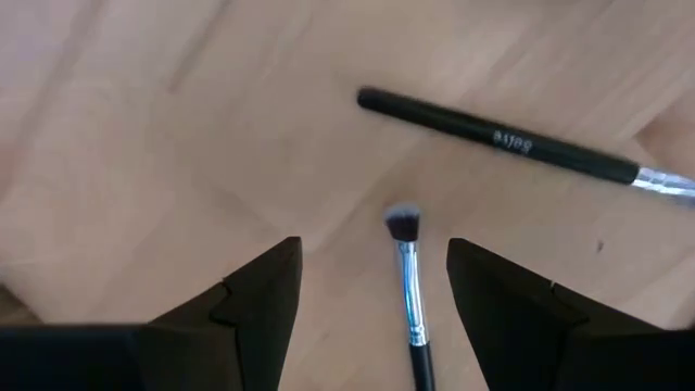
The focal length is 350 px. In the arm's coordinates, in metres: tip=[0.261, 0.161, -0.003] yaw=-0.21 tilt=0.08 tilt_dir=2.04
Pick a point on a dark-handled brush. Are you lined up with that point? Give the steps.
Dark-handled brush: pixel (402, 217)
Going straight down, the gripper lands at: (378, 235)
Offset right in the picture ~ 0.008 m
Offset up in the picture ~ 0.007 m
Picture right, in the arm's axes = (cos(yaw), sin(yaw)) = (cos(-0.21), sin(-0.21)) = (0.978, -0.208)
Picture up, in the arm's axes = (-sin(yaw), cos(yaw)) = (0.208, 0.978)
Move = offset right * picture right + offset up * picture up = 0.008 * (0.978, -0.208) + 0.007 * (0.208, 0.978) = (0.009, 0.005) m
Target = tip + move = (0.261, 0.161) + (0.009, 0.005) = (0.270, 0.166) m
Distance to move = sqrt(0.009**2 + 0.005**2) = 0.010 m
Lined up (within 0.02 m)? 0.010 < 0.02, so yes
